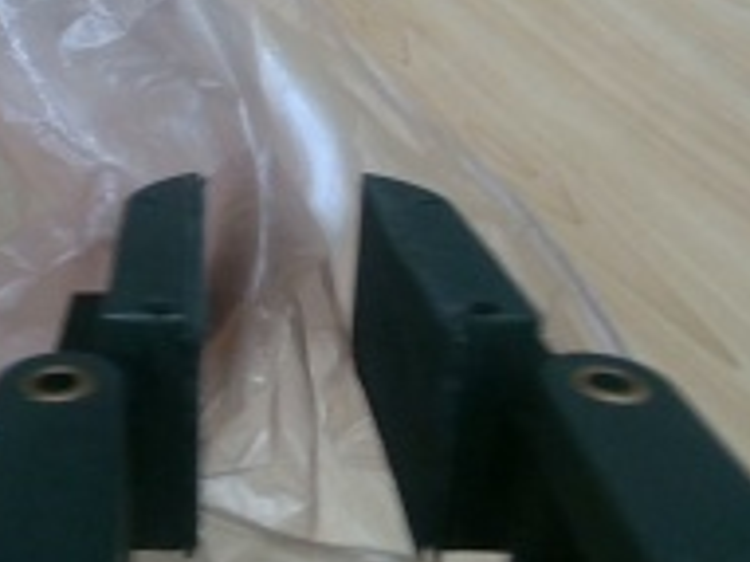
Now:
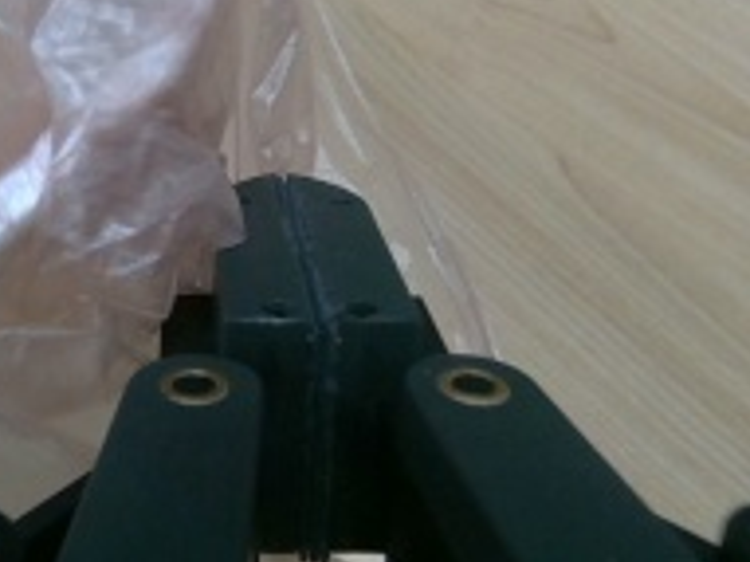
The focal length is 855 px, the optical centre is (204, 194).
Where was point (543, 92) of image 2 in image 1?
[517, 258]
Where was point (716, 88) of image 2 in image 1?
[657, 278]
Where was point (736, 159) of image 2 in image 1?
[665, 341]
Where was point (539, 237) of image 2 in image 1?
hidden
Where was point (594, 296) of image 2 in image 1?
hidden
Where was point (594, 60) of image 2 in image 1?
[562, 238]
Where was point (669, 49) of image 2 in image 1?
[624, 238]
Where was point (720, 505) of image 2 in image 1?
out of view
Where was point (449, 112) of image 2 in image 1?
hidden
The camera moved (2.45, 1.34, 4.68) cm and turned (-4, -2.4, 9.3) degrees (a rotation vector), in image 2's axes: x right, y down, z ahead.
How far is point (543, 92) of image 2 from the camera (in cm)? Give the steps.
Match in image 1: (517, 258)
Lens distortion: small
Without the rotation = (517, 258) rotated by (4, 2.4, -9.3) degrees = (559, 144)
Disparity in y = 144 − 92 = 52 px
Pixels from centre = 144 − 194 = -50 px
Depth = (focal length × move down − pixels from centre × move ahead) ÷ disparity = (855 × 1.34 − (-50) × 4.68) ÷ 52 = (1145.7 − (-234)) ÷ 52 = 1379.7 ÷ 52 = 26.5 cm
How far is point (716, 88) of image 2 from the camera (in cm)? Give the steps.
Match in image 1: (657, 278)
Lens distortion: small
Without the rotation = (657, 278) rotated by (4, 2.4, -9.3) degrees = (706, 141)
Disparity in y = 141 − 88 = 53 px
Pixels from centre = 141 − 194 = -53 px
Depth = (focal length × move down − pixels from centre × move ahead) ÷ disparity = (855 × 1.34 − (-53) × 4.68) ÷ 53 = (1145.7 − (-248.04)) ÷ 53 = 1393.74 ÷ 53 = 26.3 cm
